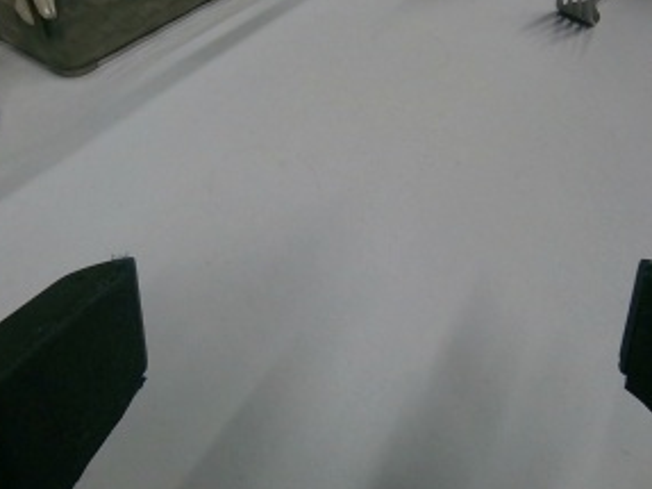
Estimate depth: the spot at pixel (516, 205).
Options: 106 mm | 187 mm | 327 mm
-> 187 mm
Check if the spot at pixel (425, 167) is closer to camera than the spot at pixel (387, 408).
Options: Yes | No
-> No
Which of the spot at pixel (162, 426) and the spot at pixel (326, 315) is at the greater distance from the camera?
Options: the spot at pixel (162, 426) | the spot at pixel (326, 315)
-> the spot at pixel (326, 315)
